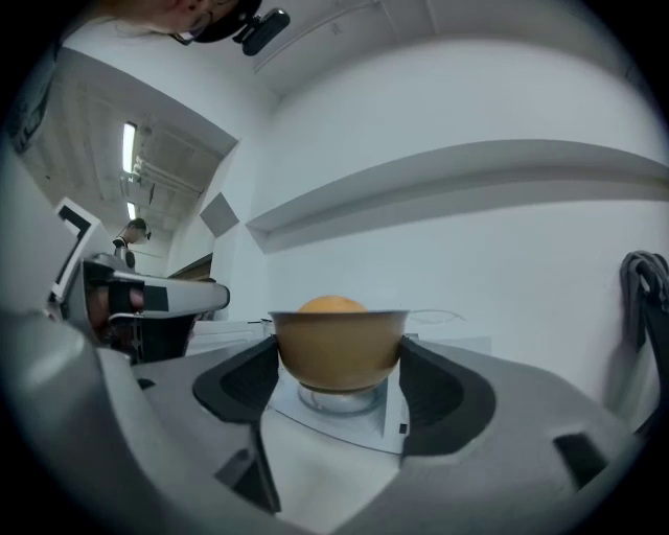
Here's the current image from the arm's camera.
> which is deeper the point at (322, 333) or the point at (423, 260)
the point at (423, 260)
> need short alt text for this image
Wrist-camera view of a gripper with a tan bowl between its dark fingers in a white-walled room.
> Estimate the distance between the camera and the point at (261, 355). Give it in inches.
2.6in
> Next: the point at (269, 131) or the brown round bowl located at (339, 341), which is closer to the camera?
the brown round bowl located at (339, 341)
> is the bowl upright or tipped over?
It's upright, with the rim facing up.
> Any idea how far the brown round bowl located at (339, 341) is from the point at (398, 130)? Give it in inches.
26.6in
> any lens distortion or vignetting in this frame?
Yes, it's a strong fisheye view with curved lines and black corners.
